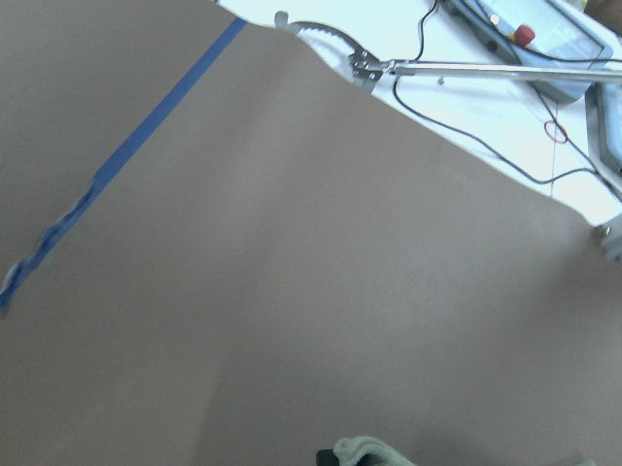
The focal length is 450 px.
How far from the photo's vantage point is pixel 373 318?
27.7cm

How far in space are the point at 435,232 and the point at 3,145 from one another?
0.276 meters

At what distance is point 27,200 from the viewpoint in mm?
241

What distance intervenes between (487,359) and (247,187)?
19.0 cm

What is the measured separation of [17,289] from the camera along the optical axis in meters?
0.220

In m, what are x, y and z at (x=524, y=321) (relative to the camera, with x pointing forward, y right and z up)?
(0.316, 0.149, -0.060)

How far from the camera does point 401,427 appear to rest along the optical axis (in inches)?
9.91

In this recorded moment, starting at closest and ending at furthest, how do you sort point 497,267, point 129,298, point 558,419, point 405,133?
1. point 129,298
2. point 558,419
3. point 497,267
4. point 405,133

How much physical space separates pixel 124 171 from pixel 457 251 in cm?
22.8

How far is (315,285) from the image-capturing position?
0.274 meters

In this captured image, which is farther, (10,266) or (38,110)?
(38,110)

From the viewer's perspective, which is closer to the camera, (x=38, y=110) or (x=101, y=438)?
(x=101, y=438)

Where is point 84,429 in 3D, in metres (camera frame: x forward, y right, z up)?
(0.204, -0.103, -0.088)

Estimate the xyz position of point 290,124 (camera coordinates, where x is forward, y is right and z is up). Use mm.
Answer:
(326, -15, 80)

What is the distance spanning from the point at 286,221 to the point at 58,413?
15.8cm

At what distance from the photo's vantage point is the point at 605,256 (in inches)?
14.77

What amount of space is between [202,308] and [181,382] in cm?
4.0

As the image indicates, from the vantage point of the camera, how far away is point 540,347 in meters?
0.310

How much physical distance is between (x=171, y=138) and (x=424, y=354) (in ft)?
0.684

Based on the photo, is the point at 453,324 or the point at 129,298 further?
the point at 453,324

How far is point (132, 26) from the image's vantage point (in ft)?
1.046

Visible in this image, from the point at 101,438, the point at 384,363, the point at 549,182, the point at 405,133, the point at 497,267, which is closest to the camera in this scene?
the point at 101,438

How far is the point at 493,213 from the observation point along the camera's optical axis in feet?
1.163
